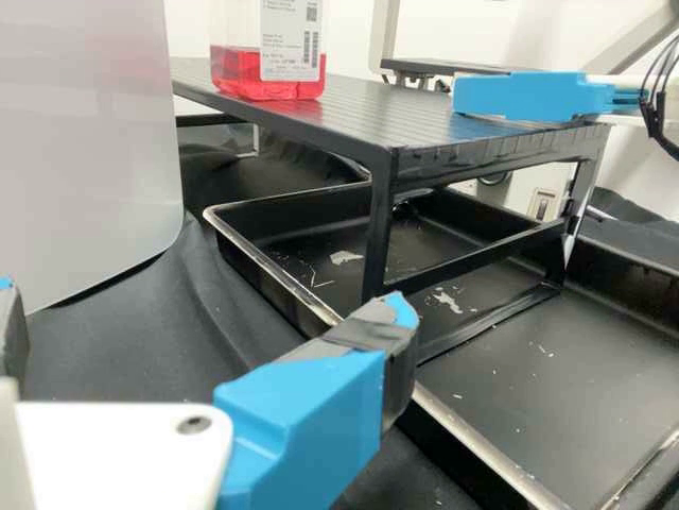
1. The surface at (x=627, y=424) — depth?
11.6 inches.
2. Looking at this photo, is the surface at (x=173, y=237) farther from the camera than the surface at (x=295, y=288)? Reply YES or NO.
YES.
3. How much is the distance from the surface at (x=627, y=424) to the surface at (x=105, y=82)?
16.3 inches.
4. Which one is less deep in the scene, the surface at (x=105, y=82) or the surface at (x=526, y=463)?
The surface at (x=526, y=463).
